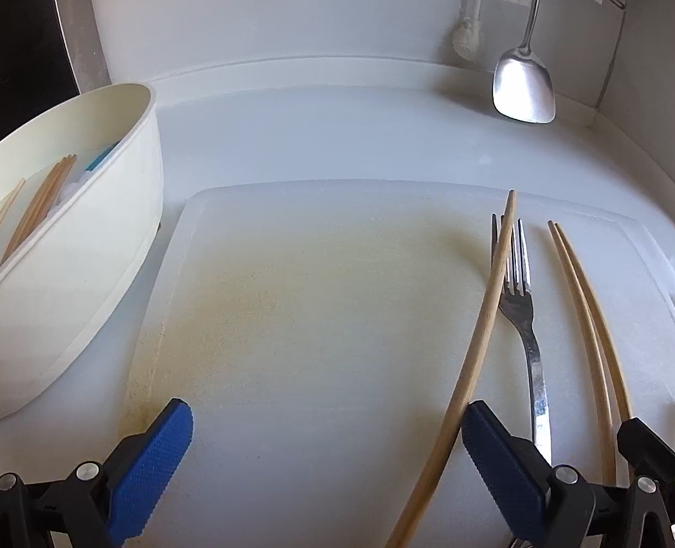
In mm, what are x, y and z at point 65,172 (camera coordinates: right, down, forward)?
(-237, -99, 212)

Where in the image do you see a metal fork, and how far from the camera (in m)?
[524,316], 0.142 m

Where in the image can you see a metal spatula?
(524, 88)

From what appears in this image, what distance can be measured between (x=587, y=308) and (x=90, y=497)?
22.0cm

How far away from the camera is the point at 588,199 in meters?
0.245

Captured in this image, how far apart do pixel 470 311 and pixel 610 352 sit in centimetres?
8.7

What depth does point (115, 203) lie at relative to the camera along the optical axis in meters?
0.122

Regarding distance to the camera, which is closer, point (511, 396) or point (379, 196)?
point (511, 396)

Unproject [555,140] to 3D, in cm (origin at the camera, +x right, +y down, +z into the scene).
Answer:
(27.5, -17.7, 33.2)

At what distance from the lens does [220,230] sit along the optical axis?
7.03 inches

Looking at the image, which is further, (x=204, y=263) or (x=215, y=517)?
(x=204, y=263)

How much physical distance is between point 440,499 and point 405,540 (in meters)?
0.020

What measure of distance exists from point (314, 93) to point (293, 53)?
0.073m

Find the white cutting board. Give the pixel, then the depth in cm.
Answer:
(316,294), 15.0 cm

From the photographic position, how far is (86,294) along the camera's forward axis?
11.8 centimetres

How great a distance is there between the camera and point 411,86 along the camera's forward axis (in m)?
0.385

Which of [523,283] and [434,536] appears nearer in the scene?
[434,536]

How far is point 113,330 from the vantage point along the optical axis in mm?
142

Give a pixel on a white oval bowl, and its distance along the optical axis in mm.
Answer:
(71, 294), 108 mm

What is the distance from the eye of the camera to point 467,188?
213mm

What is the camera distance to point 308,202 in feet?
0.636
